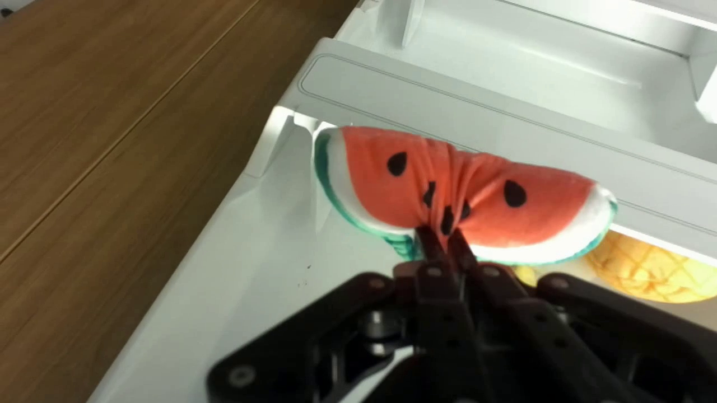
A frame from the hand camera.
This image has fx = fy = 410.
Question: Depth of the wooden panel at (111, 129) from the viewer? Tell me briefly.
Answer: From where the picture was taken, the wooden panel at (111, 129) is about 25.0 in away.

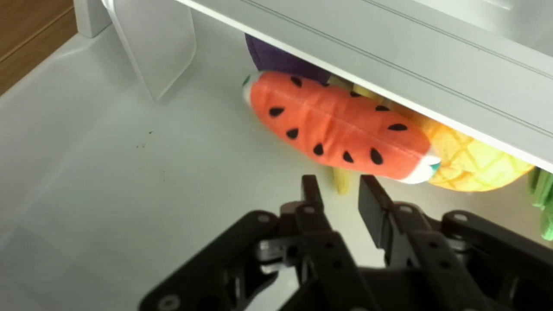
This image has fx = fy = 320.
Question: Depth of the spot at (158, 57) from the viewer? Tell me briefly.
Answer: From where the picture was taken, the spot at (158, 57) is about 11.8 in away.

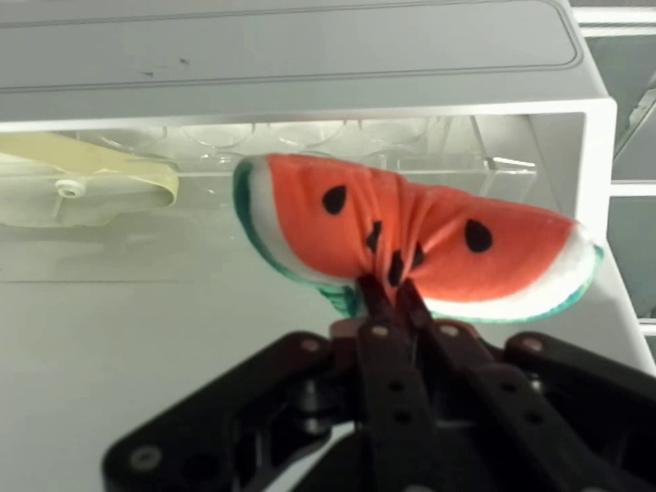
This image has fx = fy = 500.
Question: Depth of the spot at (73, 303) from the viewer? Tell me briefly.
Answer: From where the picture was taken, the spot at (73, 303) is about 12.7 in away.

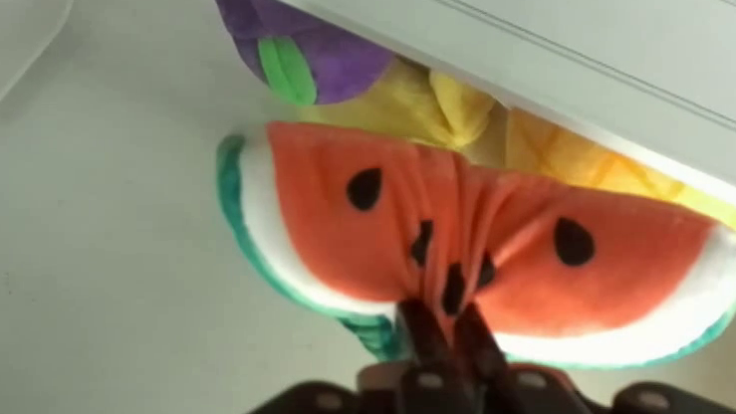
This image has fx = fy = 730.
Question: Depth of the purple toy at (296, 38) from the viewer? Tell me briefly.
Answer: From where the picture was taken, the purple toy at (296, 38) is about 9.9 in away.

